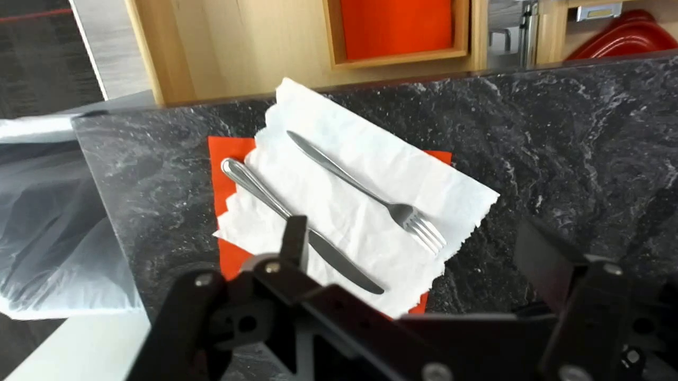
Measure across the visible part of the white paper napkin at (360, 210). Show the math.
True size ~ 23.8 cm
Opposite edges: (253, 151), (448, 259)
Size in the image = sqrt((448 - 253)**2 + (259 - 151)**2) = 223 px
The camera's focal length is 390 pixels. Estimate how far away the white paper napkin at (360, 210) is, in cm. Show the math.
Depth = focal length * true size / size in the image = 390 * 23.8 / 223 = 41.6 cm
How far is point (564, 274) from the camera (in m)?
0.13
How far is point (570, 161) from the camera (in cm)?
37.3
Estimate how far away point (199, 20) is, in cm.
50.0
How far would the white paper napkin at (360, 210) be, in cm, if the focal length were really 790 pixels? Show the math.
Depth = focal length * true size / size in the image = 790 * 23.8 / 223 = 84.3 cm
